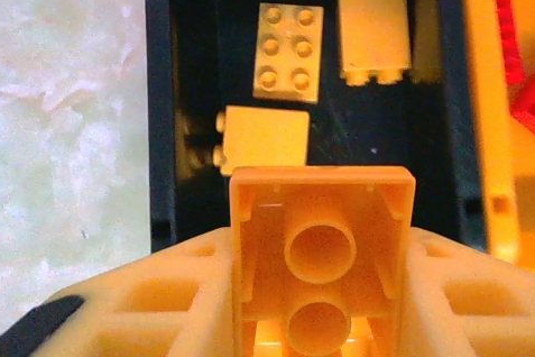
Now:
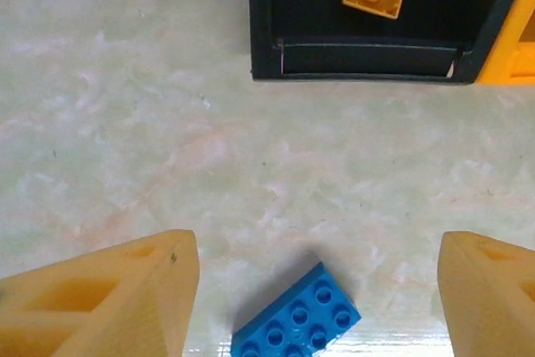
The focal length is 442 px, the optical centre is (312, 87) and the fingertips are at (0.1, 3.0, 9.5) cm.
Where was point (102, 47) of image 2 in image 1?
[47, 277]
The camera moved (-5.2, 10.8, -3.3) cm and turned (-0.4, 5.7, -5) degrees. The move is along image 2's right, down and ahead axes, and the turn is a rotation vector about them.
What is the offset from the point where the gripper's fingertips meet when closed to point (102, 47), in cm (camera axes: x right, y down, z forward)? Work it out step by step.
Match in image 1: (47, 277)
Lens distortion: small
Corrected for the turn = (47, 277) rotated by (0.4, -5.7, 5) degrees = (-33, 259)
Disparity in y = 259 − 47 = 212 px
Pixels from centre = 259 − 87 = 172 px
Depth = (focal length × move down − pixels from centre × move ahead) ÷ disparity = (442 × 10.8 − 172 × (-3.3)) ÷ 212 = (4773.6 − (-567.6)) ÷ 212 = 5341.2 ÷ 212 = 25.2 cm
Right of the camera = (x − centre x) × depth ÷ focal length = (102 − 312) × 25.2 ÷ 442 = -12.0 cm
Down from the camera = (y − centre y) × depth ÷ focal length = (47 − 87) × 25.2 ÷ 442 = -2.3 cm
From the fingertips = (right, down, depth) − fingertips = (-12.0, -2.3, 25.2) − (0.1, 3.0, 9.5) = (-12.1, -5.3, 15.7) cm
Would the fingertips close on that exact spot? no
